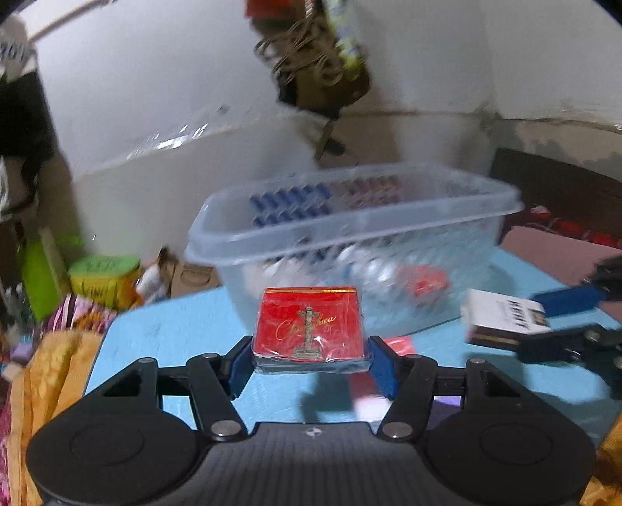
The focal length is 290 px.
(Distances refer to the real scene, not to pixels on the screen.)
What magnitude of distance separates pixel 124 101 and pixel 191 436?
1078 millimetres

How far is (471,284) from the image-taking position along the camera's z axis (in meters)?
0.246

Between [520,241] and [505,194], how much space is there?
30.08 inches

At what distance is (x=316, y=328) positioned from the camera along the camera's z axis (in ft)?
0.475

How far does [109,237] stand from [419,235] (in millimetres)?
1066

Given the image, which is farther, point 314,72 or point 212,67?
point 212,67

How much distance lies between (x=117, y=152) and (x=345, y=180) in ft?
2.879

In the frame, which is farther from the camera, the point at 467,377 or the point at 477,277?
the point at 477,277

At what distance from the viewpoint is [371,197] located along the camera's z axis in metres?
0.355

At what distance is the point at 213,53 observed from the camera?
70.9 centimetres

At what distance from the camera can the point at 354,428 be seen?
6.2 cm

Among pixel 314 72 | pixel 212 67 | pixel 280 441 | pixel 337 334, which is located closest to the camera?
pixel 280 441

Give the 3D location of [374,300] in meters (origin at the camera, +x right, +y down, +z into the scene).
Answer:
(0.050, 0.019, 0.222)

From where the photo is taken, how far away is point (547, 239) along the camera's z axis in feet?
2.236

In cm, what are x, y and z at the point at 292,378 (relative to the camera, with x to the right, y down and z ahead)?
(-1.4, 8.2, 22.3)

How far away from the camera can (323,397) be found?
204mm

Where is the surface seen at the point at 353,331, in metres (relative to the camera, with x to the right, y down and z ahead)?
(0.022, 0.028, 0.143)

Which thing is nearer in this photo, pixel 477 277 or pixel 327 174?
pixel 477 277

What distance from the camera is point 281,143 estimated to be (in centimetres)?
90.8

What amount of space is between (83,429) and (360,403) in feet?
0.519

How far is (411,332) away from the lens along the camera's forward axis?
0.254 m

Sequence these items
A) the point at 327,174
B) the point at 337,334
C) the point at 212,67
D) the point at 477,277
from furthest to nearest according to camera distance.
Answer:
the point at 212,67 → the point at 327,174 → the point at 477,277 → the point at 337,334

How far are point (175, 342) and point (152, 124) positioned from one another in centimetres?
84.2
